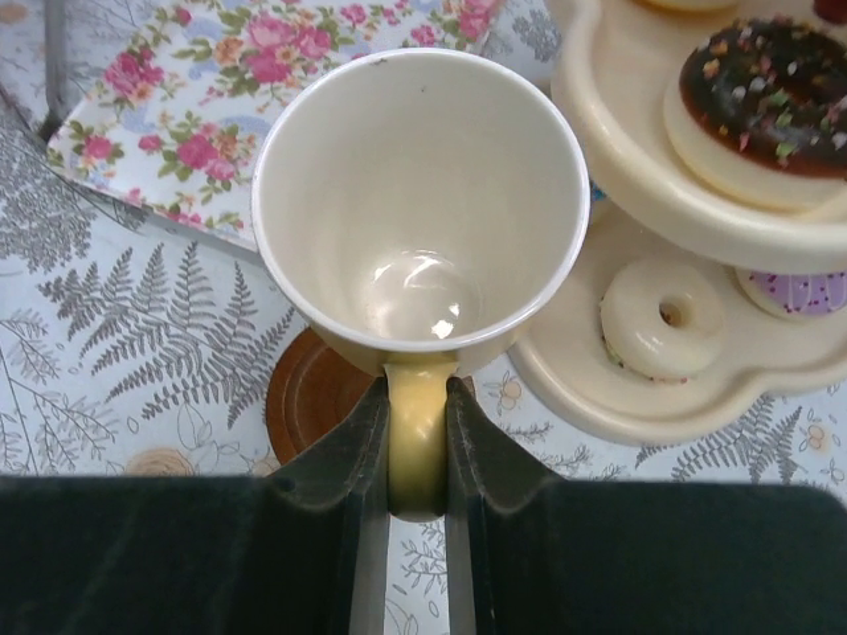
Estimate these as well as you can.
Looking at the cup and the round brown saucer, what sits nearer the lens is the cup.
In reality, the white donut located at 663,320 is 2.6 inches wide.
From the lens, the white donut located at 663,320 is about 11.5 inches away.
